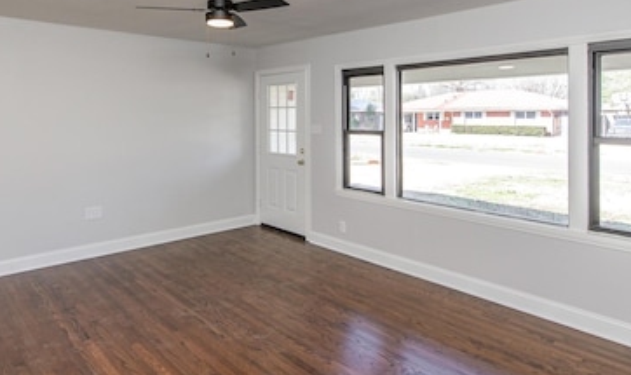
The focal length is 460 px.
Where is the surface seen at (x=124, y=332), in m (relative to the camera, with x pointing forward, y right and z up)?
(3.25, -1.36, -1.01)

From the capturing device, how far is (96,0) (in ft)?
11.2

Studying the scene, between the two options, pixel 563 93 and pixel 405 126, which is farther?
pixel 405 126

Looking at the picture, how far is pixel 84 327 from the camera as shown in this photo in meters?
3.31

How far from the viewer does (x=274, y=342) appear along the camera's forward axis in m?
3.17

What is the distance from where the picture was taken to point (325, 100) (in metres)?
5.28

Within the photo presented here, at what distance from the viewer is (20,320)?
132 inches

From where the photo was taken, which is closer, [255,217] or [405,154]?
[405,154]

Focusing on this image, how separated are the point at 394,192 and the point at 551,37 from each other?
1.94 metres

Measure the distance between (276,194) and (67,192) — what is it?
2543mm

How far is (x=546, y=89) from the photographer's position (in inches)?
147

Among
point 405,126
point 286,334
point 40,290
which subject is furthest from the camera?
point 405,126

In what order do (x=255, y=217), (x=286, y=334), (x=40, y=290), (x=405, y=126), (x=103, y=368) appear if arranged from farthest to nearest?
(x=255, y=217) → (x=405, y=126) → (x=40, y=290) → (x=286, y=334) → (x=103, y=368)

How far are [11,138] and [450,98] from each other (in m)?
4.15

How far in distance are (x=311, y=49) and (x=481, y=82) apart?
2056 millimetres

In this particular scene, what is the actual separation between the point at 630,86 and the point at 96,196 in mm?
4768

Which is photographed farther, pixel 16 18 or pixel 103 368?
pixel 16 18

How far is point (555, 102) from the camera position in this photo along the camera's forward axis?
369 cm

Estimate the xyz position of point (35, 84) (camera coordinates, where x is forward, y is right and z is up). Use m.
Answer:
(4.25, -2.75, 1.01)

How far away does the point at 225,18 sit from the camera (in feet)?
9.35

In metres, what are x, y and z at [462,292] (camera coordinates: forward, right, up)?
(4.17, 1.23, -0.87)

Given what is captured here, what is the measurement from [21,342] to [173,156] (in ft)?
9.08

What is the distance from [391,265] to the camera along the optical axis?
4.74 metres
